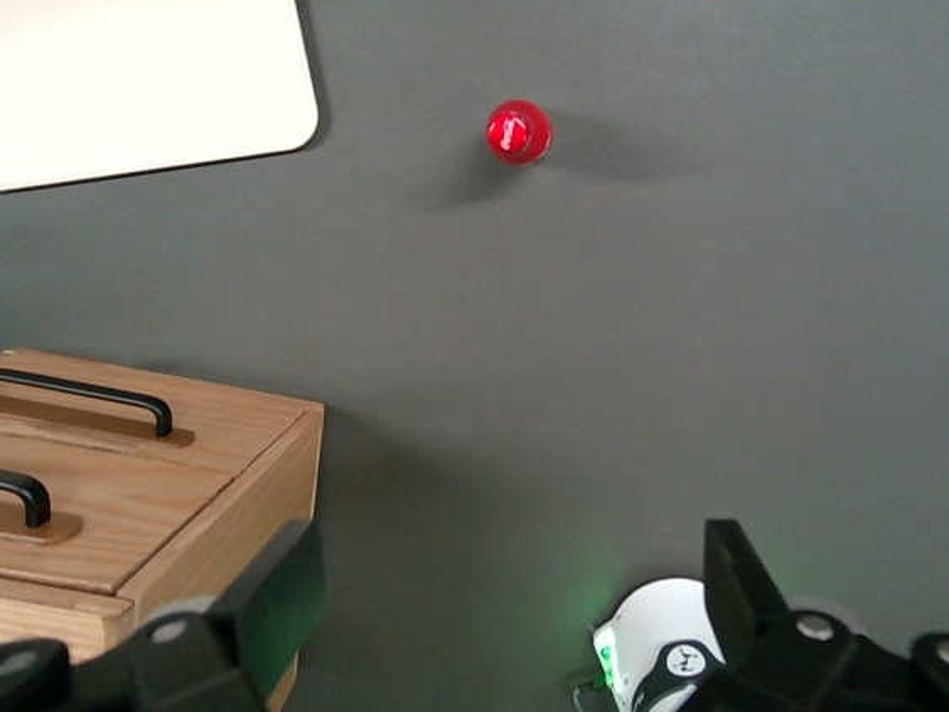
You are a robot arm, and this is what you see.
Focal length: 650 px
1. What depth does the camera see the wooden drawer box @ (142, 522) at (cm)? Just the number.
46.0
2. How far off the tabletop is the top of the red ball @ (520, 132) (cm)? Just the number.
16.3
